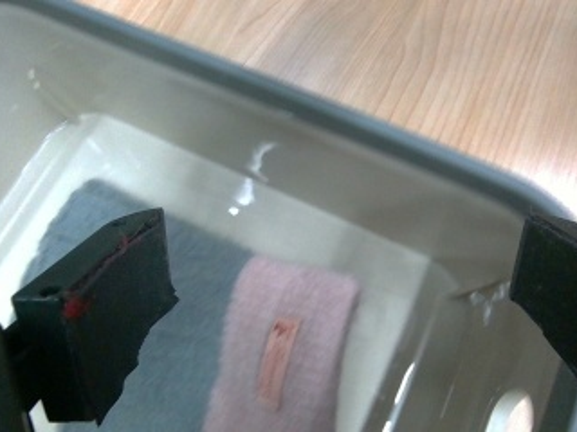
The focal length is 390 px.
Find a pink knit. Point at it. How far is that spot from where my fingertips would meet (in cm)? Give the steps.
Where the fingertips would meet: pixel (338, 242), depth ≈ 11.4 cm
Pink knit: pixel (287, 292), depth ≈ 15.2 cm
Ahead = object depth − fingertip depth = 15.2 − 11.4 = 3.8 cm
Right of the fingertips ≈ -1.6 cm
Down from the fingertips ≈ 2.2 cm
Straight-line distance = √(ahead² + right² + down²) = √(3.8² + (-1.6)² + 2.2²) = 4.7 cm
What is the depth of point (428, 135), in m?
0.216
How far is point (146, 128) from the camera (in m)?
0.216
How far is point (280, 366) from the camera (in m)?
0.149
